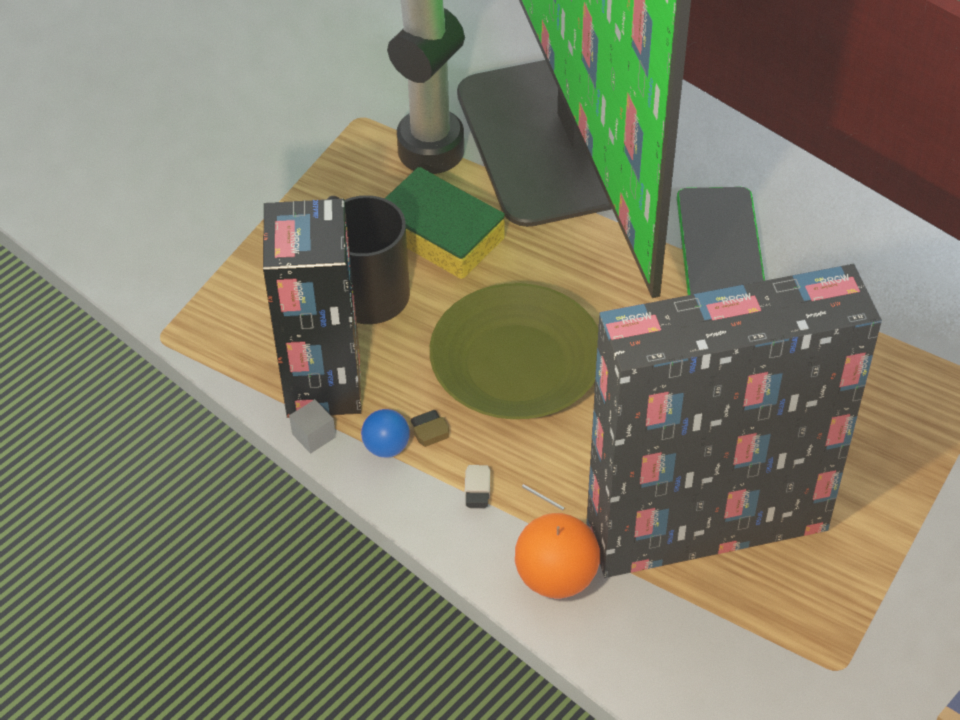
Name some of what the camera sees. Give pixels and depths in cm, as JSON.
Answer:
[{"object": "plug", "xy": [430, 428], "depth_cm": 160.7}]

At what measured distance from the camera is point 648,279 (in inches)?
63.49

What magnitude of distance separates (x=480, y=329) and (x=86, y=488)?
0.84 m

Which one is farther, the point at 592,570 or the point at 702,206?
the point at 702,206

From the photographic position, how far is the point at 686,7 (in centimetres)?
135.5

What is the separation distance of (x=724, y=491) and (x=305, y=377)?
0.38 metres

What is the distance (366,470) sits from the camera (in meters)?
1.59

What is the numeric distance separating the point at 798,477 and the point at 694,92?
0.56 meters

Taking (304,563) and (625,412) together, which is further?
(304,563)

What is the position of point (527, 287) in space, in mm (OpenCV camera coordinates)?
(45, -68, 1692)

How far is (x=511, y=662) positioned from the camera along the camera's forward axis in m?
2.16

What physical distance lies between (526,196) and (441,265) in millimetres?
120

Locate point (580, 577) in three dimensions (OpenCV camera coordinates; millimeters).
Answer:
(82, 177, 1471)

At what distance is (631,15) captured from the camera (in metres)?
1.48

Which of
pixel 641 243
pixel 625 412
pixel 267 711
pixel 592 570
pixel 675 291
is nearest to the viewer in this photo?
pixel 625 412

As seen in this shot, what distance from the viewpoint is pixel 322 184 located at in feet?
5.94

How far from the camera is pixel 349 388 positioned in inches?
63.01

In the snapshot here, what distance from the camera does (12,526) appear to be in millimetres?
2292
